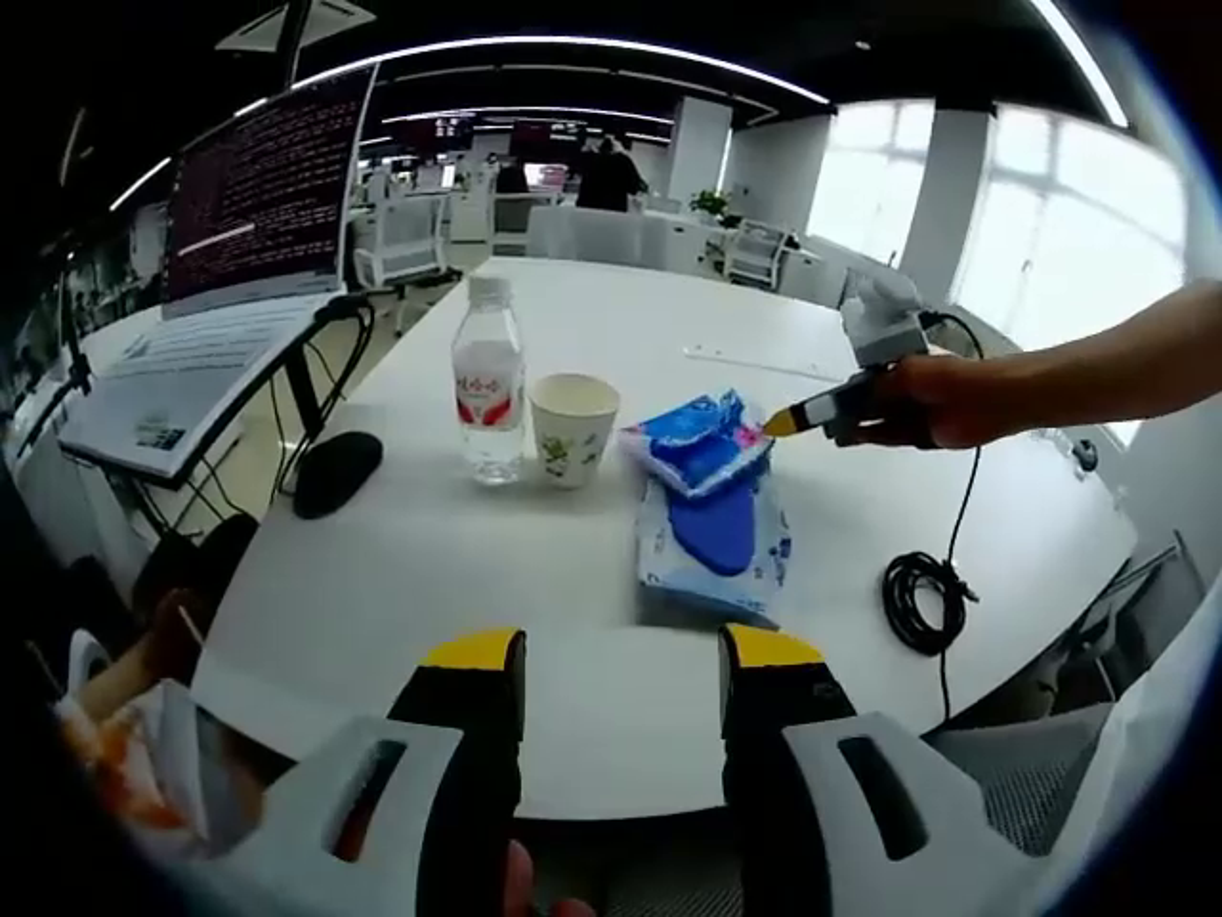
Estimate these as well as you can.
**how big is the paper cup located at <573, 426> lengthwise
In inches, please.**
About 4 in.

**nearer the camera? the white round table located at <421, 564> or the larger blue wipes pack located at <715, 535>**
The white round table.

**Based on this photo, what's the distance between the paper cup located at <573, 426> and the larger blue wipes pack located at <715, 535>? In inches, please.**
About 5 in.

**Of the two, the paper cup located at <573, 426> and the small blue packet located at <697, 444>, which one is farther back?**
The small blue packet.

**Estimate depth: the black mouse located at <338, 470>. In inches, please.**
About 11 in.

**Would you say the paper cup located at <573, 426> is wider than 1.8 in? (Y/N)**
Y.

